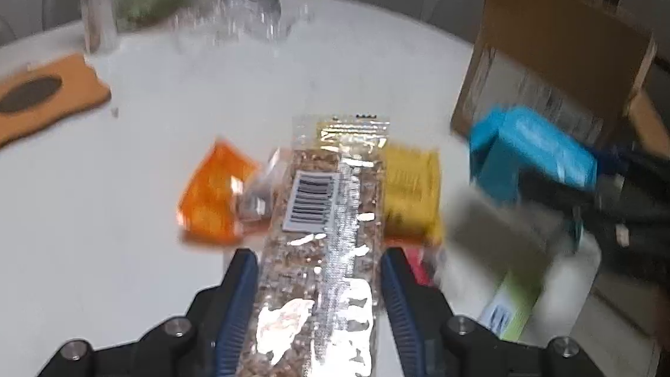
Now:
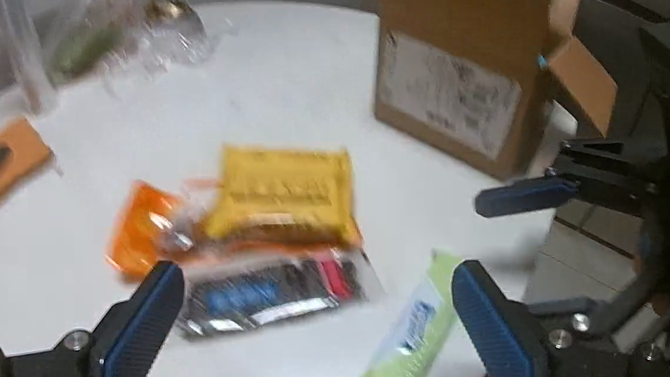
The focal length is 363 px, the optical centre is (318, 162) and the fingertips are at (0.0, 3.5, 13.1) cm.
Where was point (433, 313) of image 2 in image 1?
[507, 324]
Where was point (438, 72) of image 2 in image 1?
[528, 96]
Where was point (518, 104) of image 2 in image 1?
[596, 141]
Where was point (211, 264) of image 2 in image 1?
[289, 238]
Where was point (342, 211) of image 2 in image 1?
[431, 209]
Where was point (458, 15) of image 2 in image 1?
[559, 47]
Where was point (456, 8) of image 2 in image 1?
[559, 41]
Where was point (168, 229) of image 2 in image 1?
[245, 194]
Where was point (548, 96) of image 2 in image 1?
[621, 140]
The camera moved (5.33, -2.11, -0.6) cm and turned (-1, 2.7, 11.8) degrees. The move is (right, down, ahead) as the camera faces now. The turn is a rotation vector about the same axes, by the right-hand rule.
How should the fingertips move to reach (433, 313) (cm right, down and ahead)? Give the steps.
Same point in image 1: (507, 324)
Lens distortion: too large to triangulate
Estimated depth ≈ 19.3 cm
Right of the camera ≈ 6.8 cm
Down from the camera ≈ 8.9 cm
Offset = (right, down, depth) - fingertips = (6.8, 8.9, 19.3) - (0.0, 3.5, 13.1) = (6.8, 5.4, 6.2) cm
Between the fingers? no
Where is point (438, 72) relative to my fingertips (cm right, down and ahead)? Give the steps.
Same point in image 1: (528, 96)
Lens distortion: too large to triangulate
Estimated depth ≈ 29.4 cm
Right of the camera ≈ 10.3 cm
Down from the camera ≈ -7.7 cm
Offset = (right, down, depth) - fingertips = (10.3, -7.7, 29.4) - (0.0, 3.5, 13.1) = (10.3, -11.2, 16.3) cm
Between the fingers? no
